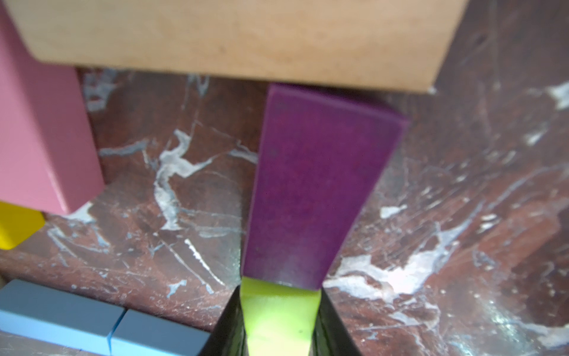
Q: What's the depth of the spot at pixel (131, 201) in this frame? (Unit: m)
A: 0.077m
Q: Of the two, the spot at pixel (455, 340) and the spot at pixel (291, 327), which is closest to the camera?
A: the spot at pixel (291, 327)
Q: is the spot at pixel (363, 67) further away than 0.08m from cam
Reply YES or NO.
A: NO
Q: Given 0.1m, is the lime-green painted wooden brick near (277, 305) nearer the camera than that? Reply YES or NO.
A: YES
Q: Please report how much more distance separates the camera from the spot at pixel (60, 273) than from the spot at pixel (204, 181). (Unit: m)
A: 0.040m
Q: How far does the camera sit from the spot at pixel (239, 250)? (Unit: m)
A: 0.086m
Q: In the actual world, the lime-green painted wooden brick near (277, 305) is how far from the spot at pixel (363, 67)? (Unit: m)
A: 0.081m
